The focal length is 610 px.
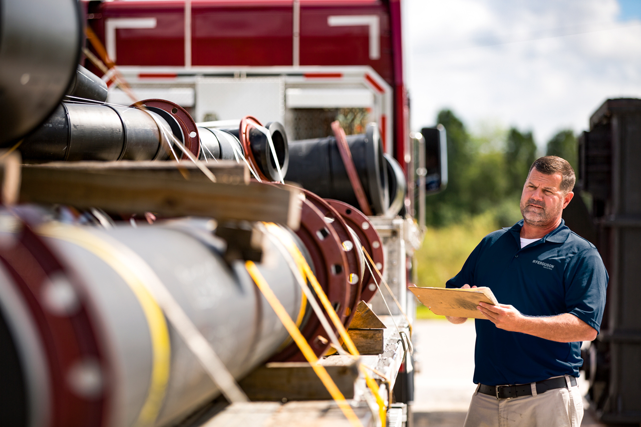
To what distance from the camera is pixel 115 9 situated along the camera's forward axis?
18.6 feet

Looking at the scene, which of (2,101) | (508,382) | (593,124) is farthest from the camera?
(593,124)

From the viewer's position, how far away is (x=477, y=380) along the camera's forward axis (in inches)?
119

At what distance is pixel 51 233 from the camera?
100 centimetres

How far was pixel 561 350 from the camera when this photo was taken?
2.77 m

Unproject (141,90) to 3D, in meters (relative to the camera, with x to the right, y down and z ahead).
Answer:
(-1.65, -1.13, 5.61)

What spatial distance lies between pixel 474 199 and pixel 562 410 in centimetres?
4803

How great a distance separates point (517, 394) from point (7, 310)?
2499 mm

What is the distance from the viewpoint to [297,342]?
1726 mm

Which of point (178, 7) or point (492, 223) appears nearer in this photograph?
point (178, 7)

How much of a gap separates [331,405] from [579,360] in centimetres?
167

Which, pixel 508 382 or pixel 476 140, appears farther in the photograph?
pixel 476 140

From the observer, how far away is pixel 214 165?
1679mm

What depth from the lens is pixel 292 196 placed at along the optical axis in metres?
1.43

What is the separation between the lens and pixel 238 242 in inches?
56.7

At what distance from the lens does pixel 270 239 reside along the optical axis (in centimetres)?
180

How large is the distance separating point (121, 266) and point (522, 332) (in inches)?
83.0

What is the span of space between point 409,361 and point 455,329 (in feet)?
29.7

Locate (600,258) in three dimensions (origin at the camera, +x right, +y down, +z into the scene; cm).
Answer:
(129, 21, 280)

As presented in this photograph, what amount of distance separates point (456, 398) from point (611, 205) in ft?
9.04

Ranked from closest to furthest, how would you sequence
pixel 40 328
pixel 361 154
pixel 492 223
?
1. pixel 40 328
2. pixel 361 154
3. pixel 492 223

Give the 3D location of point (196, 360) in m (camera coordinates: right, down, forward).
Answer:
(-0.24, 0.29, 1.19)

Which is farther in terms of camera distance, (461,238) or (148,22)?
(461,238)
